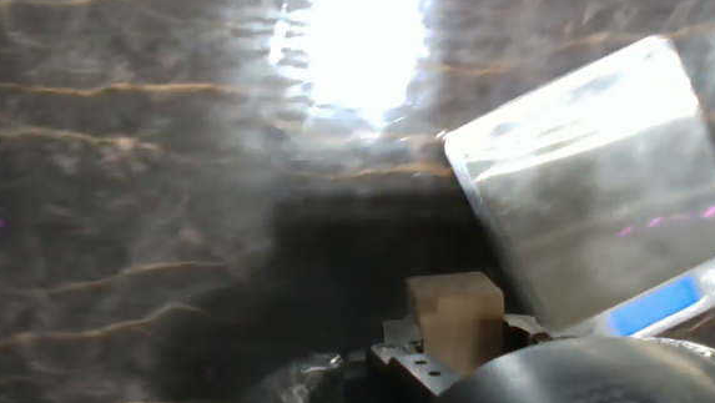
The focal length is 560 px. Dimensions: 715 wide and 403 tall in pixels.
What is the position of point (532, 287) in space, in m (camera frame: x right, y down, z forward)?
(0.079, 0.039, 0.255)

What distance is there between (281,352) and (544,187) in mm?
143

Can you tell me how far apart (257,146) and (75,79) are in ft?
0.27

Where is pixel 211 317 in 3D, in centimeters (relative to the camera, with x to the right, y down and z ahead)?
(-6.8, 5.4, 26.3)

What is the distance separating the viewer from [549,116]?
25.3 cm

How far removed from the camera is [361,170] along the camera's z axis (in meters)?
0.26

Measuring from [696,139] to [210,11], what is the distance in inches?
8.63

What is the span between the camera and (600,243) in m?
0.25

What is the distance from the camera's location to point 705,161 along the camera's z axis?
24.9cm

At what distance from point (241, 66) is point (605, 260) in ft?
0.60

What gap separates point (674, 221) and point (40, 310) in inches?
11.37

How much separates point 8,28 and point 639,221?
287 mm

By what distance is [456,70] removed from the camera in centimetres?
25.2

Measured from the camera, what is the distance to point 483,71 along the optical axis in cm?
25.3

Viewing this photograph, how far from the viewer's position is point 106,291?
0.26 m

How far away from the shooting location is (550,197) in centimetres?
25.2

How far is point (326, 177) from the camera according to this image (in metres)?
0.26

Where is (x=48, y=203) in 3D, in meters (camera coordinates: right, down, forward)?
(-0.138, 0.001, 0.253)
